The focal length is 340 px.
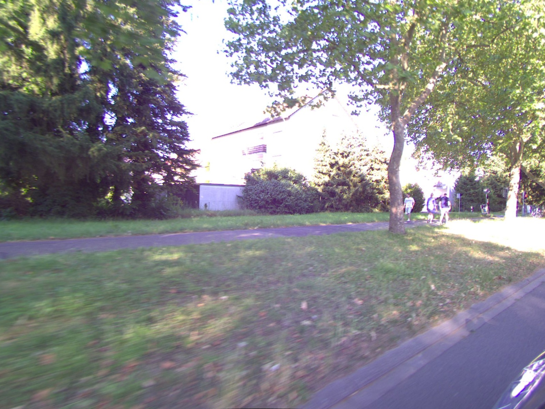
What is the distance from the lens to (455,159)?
111 feet

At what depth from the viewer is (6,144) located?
1283cm

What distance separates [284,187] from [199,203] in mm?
7254

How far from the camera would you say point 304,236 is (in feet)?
33.0

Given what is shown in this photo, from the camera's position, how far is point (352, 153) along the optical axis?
36665 millimetres

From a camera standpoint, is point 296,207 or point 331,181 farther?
point 331,181

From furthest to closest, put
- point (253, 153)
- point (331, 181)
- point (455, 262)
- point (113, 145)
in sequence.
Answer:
point (253, 153)
point (331, 181)
point (113, 145)
point (455, 262)

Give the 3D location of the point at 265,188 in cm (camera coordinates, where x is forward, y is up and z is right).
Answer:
(2751, 124, -54)

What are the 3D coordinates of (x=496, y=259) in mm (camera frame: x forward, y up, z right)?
(8134, -1250, 5272)

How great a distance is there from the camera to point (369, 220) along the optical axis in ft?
61.8

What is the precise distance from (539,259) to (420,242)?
2.71 m

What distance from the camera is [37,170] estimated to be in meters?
14.8

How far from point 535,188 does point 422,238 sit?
73.7 meters

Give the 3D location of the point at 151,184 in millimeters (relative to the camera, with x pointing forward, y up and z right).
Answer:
(18064, 1023, -6519)

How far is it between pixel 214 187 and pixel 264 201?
5.05 meters

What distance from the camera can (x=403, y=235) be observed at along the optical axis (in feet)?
37.4

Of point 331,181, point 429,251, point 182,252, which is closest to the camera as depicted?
point 182,252

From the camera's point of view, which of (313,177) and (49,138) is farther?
(313,177)

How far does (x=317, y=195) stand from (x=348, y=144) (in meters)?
6.92

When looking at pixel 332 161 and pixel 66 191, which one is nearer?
pixel 66 191

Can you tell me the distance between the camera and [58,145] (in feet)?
45.5

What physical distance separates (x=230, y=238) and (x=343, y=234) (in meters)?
3.70

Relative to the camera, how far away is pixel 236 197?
100 feet
